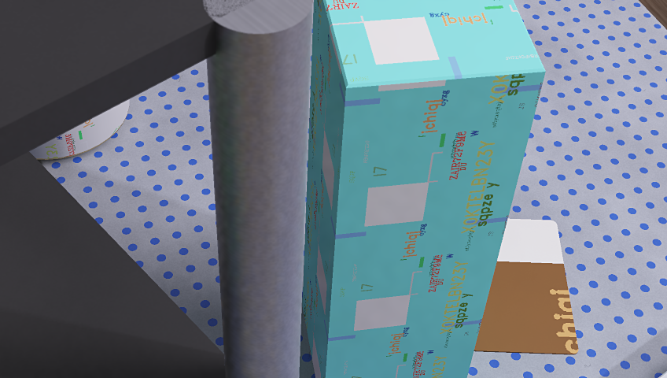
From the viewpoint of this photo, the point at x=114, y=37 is 19.6 cm away.
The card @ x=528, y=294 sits 53.6 cm from the camera.
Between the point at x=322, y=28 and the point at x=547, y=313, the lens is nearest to the point at x=322, y=28.
